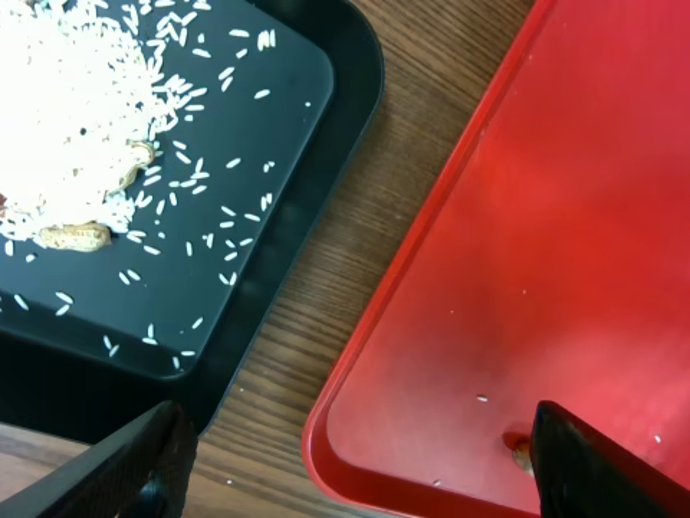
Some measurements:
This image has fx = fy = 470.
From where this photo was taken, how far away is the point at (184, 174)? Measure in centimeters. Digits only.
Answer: 19.3
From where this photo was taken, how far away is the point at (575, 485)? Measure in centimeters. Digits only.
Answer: 7.5
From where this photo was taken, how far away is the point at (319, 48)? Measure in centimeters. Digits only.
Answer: 18.7
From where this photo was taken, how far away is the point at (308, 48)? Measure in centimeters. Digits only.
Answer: 18.7
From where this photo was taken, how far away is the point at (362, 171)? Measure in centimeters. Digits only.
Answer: 21.1
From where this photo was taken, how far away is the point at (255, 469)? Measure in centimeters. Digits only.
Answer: 25.2
